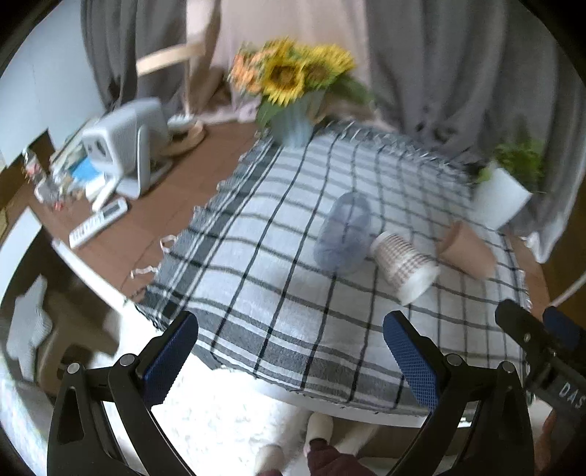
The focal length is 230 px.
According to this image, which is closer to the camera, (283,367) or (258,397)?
(283,367)

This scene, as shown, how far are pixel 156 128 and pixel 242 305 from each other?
392 millimetres

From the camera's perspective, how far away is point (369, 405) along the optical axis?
21.0cm

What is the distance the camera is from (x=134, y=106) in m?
0.306

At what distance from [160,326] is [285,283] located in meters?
0.189

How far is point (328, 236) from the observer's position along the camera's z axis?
1.151 feet

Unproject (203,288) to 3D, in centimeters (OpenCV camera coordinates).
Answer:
(-11.9, 5.4, 28.8)

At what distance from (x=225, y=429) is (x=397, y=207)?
41.27 inches

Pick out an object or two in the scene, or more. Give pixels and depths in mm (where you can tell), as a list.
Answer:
- paper cup (404, 266): 260 mm
- pink cup (466, 251): 284 mm
- clear cup (344, 234)
- grey projector (125, 143): 298 mm
- remote (97, 222): 332 mm

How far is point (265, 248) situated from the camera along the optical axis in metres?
0.332

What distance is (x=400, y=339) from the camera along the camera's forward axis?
0.285ft

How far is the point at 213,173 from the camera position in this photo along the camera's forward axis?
449 millimetres

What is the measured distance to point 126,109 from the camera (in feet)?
1.000

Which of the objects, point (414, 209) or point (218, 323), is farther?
point (414, 209)

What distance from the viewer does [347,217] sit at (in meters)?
0.377

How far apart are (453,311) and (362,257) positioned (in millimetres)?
178

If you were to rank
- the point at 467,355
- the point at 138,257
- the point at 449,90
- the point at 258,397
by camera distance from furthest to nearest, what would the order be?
the point at 258,397, the point at 449,90, the point at 138,257, the point at 467,355

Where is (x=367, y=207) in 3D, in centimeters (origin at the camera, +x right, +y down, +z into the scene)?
(14.3, -7.8, 39.9)
